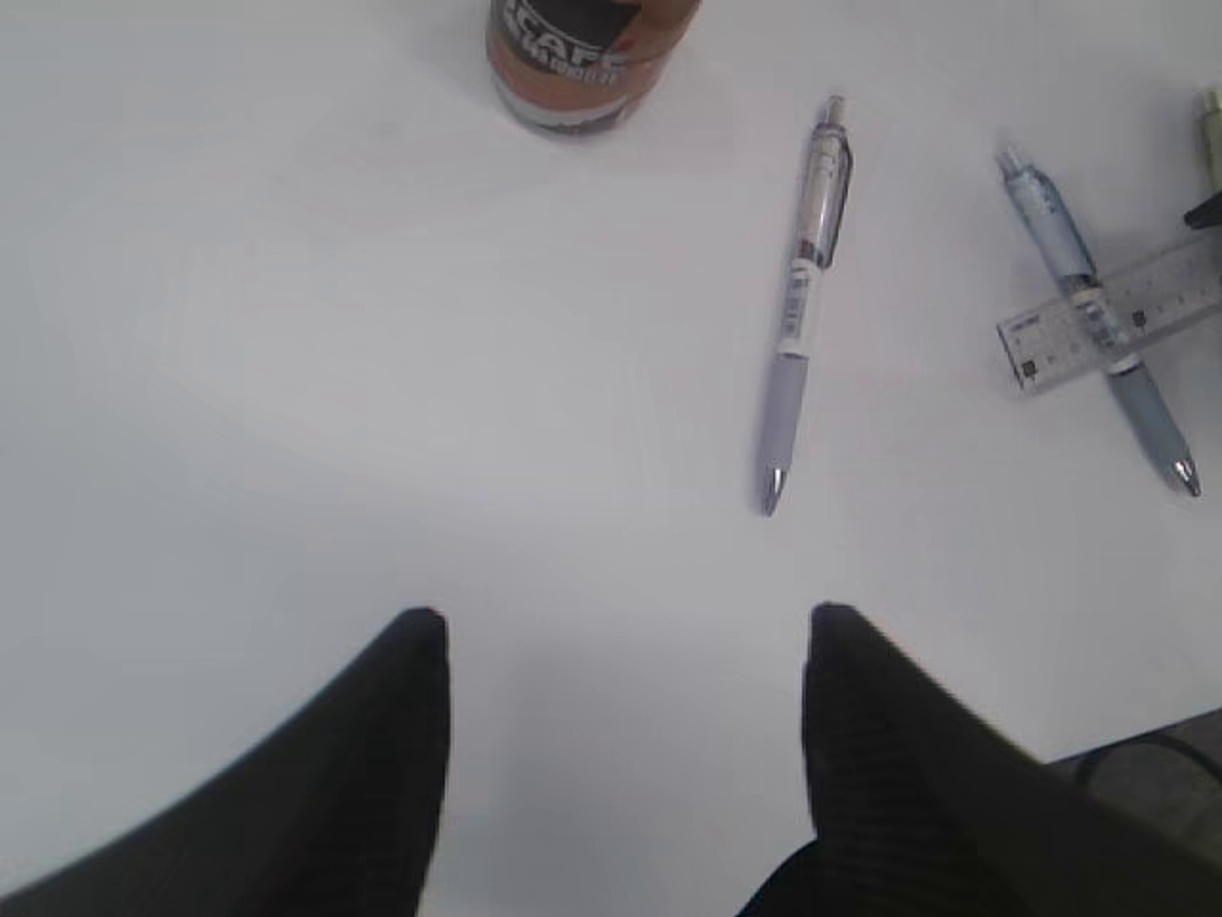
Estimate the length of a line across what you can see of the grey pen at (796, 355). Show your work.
Actual size ~ 14.3 cm
Edges: (769, 515), (840, 98)
Apparent size = sqrt((840 - 769)**2 + (515 - 98)**2) = 423 px
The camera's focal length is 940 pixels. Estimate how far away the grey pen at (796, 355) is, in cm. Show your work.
Distance = focal length * actual size / apparent size = 940 * 14.3 / 423 = 31.8 cm
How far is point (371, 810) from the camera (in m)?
0.09
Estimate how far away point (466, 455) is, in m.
0.29
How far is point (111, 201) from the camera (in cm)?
27.0
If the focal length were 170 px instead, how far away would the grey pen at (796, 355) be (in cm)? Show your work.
Distance = focal length * actual size / apparent size = 170 * 14.3 / 423 = 5.7 cm
